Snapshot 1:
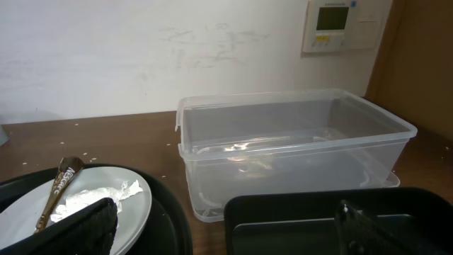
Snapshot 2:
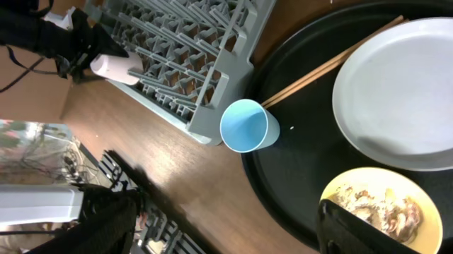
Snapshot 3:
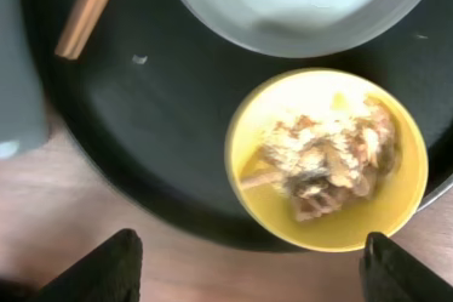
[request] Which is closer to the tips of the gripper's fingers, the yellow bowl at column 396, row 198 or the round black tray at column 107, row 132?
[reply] The yellow bowl
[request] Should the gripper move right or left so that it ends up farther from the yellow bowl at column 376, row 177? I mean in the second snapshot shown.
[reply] Left
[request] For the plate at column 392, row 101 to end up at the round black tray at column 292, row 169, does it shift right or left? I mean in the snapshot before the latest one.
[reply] Left
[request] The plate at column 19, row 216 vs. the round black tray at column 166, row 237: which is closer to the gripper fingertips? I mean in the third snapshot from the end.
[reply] The round black tray
